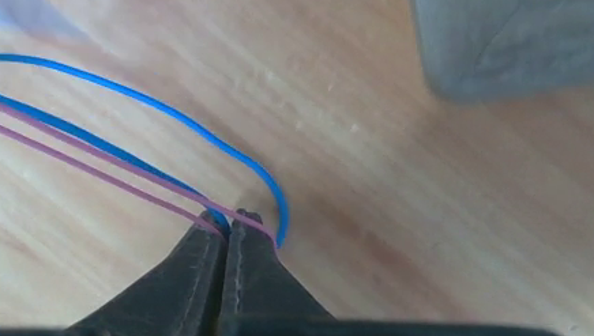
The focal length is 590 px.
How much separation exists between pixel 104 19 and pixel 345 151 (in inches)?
2.74

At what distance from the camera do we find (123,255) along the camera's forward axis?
0.17 metres

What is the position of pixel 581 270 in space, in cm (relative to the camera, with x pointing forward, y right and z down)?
(15.0, 6.9, 2.5)

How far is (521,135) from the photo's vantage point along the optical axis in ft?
0.46

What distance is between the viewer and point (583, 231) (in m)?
0.15

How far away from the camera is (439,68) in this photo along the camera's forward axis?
0.11 metres

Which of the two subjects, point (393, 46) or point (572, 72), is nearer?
point (572, 72)

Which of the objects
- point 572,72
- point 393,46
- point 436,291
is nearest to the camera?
point 572,72

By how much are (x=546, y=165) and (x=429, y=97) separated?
32 millimetres

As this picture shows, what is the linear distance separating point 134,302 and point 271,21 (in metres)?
0.08

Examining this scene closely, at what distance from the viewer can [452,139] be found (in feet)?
0.47

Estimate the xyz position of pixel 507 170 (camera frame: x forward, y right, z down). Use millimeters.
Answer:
(144, 50, 1)

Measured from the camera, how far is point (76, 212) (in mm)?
165

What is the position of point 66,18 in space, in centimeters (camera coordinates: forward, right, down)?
(14.5, -6.0, -3.9)

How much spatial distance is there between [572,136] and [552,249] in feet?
0.10

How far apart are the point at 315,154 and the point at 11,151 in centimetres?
8.7

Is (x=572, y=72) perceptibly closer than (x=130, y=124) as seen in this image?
Yes

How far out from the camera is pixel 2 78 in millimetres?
154

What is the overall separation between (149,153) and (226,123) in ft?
0.08

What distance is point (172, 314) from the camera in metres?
0.08

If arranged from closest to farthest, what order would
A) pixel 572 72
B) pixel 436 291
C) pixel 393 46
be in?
pixel 572 72
pixel 393 46
pixel 436 291

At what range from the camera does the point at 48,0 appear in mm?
144

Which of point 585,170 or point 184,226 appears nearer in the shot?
point 585,170
